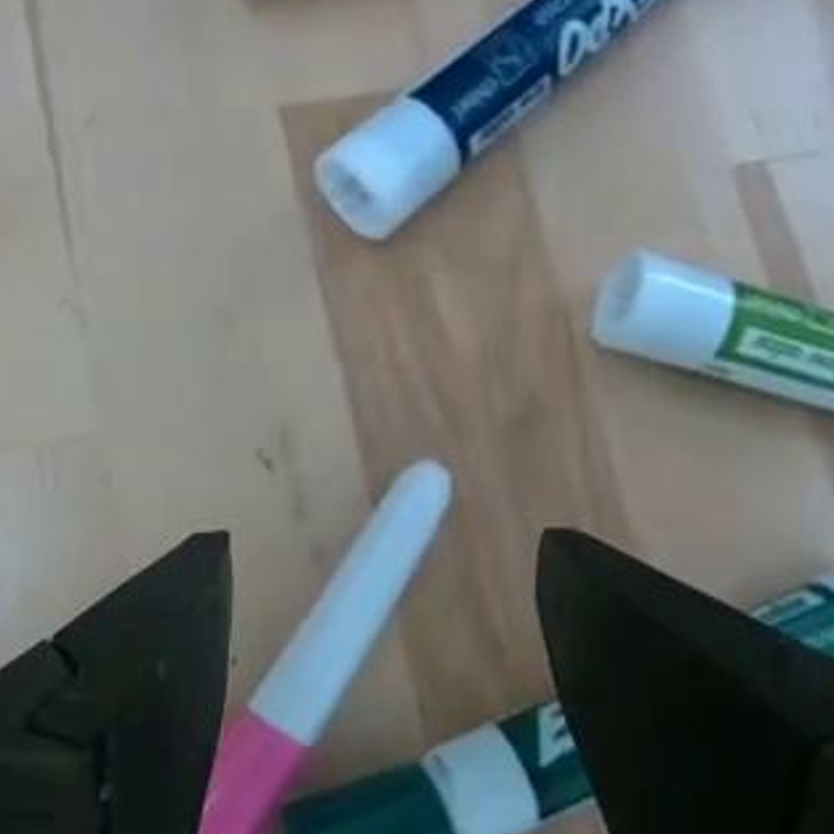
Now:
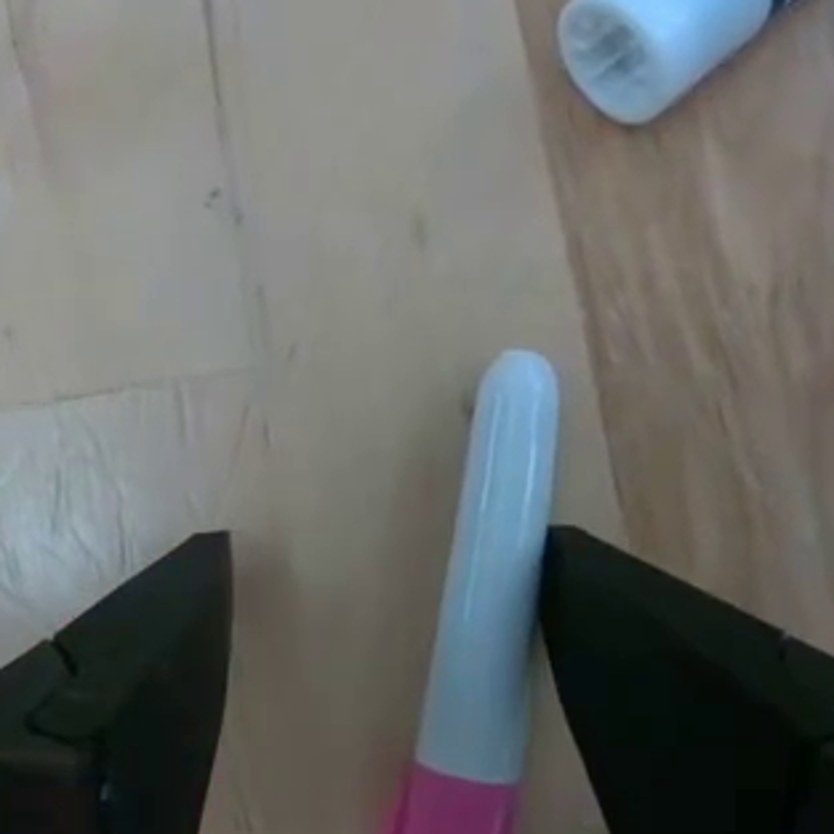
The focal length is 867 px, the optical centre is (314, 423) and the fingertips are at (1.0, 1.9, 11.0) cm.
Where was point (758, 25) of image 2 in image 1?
[454, 171]
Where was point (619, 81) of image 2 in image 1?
[363, 209]
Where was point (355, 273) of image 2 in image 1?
[176, 358]
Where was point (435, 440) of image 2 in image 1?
[240, 482]
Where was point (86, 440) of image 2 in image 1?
out of view
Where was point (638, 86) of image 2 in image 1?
[376, 213]
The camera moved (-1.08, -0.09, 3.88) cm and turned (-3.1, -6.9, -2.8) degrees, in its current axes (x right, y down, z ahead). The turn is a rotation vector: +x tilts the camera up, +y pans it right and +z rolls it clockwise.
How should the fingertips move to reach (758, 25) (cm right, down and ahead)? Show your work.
In image 1: (454, 171)
Lens distortion: small
Corrected for the turn = (454, 171) rotated by (3.1, 6.9, 2.8) degrees = (581, 121)
Shift in x = 581 - 758 = -177 px
Pixels from centre = 581 - 314 = 267 px
Depth = (focal length · move right - pixels from centre · move ahead) / shift = (867 · (-1.08) - 267 · 3.88) / (-177) = (-936.36 - 1035.96) / (-177) = -1972.32 / (-177) = 11.1 cm
Right of the camera = (x - centre x) · depth / focal length = (758 - 314) · 11.1 / 867 = 5.7 cm
Down from the camera = (y - centre y) · depth / focal length = (25 - 423) · 11.1 / 867 = -5.1 cm
From the fingertips = (right, down, depth) - fingertips = (5.7, -5.1, 11.1) - (1.0, 1.9, 11.0) = (4.7, -7.0, 0.1) cm
Would the fingertips close on that exact spot? no
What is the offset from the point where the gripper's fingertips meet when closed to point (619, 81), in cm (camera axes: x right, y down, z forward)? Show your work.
In image 1: (363, 209)
Lens distortion: small
Corrected for the turn = (363, 209) rotated by (3.1, 6.9, 2.8) degrees = (482, 160)
Shift in x = 482 - 619 = -137 px
Pixels from centre = 482 - 314 = 168 px
Depth = (focal length · move right - pixels from centre · move ahead) / shift = (867 · (-1.08) - 168 · 3.88) / (-137) = (-936.36 - 651.84) / (-137) = -1588.2 / (-137) = 11.6 cm
Right of the camera = (x - centre x) · depth / focal length = (619 - 314) · 11.6 / 867 = 4.1 cm
Down from the camera = (y - centre y) · depth / focal length = (81 - 423) · 11.6 / 867 = -4.6 cm
From the fingertips = (right, down, depth) - fingertips = (4.1, -4.6, 11.6) - (1.0, 1.9, 11.0) = (3.1, -6.5, 0.6) cm
Would the fingertips close on that exact spot? no
